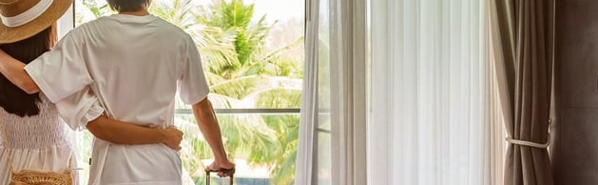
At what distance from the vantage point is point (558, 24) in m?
4.63

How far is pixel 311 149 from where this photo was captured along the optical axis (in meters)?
3.93

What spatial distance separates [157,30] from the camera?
2.75 metres

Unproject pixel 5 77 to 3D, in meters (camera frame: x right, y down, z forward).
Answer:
(-0.85, -0.04, 2.55)

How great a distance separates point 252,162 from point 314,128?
6.63ft

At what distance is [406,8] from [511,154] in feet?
3.07

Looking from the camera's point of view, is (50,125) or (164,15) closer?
(50,125)

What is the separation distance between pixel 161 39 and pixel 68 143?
0.43 metres

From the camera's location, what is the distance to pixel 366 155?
4079mm

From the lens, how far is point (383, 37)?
414 centimetres

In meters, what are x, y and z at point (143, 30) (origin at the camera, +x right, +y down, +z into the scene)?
(-0.48, -0.19, 2.73)

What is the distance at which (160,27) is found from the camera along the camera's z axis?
2760mm

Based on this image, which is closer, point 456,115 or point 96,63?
point 96,63

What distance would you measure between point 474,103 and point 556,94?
47 cm

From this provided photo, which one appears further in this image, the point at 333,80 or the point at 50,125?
the point at 333,80

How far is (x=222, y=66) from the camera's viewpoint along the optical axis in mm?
6681

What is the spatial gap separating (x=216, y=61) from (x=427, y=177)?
2.72 meters

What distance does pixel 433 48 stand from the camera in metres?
4.33

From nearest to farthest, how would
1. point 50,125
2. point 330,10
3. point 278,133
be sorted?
point 50,125, point 330,10, point 278,133

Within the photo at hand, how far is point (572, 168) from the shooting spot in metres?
4.57

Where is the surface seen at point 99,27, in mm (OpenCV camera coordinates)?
(-612, -199, 2705)

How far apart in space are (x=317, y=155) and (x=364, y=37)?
59 cm

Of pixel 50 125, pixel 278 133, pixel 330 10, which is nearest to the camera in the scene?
pixel 50 125
